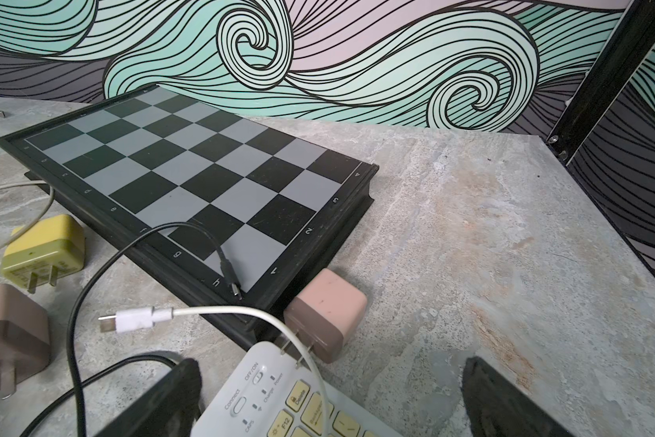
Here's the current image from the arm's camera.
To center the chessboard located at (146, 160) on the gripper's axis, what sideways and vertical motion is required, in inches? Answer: To center the chessboard located at (146, 160) on the tool axis, the gripper moves 6.9 in left and 0.9 in up.
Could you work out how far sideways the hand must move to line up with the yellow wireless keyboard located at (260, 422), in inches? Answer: The left/right gap between the gripper fingers and the yellow wireless keyboard located at (260, 422) measures 1.5 in left.
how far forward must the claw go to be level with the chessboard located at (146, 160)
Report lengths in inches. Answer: Measured along the approach axis, the fingertips are short of the chessboard located at (146, 160) by 7.5 in.
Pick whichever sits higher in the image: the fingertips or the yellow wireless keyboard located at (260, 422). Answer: The fingertips are higher in the image.
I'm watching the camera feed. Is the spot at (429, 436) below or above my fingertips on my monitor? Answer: The spot at (429, 436) appears below the fingertips in the picture.
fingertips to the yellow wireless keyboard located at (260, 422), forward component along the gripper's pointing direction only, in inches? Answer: The yellow wireless keyboard located at (260, 422) lies ahead of the gripper tips, along the gripper axis, by 1.0 in.
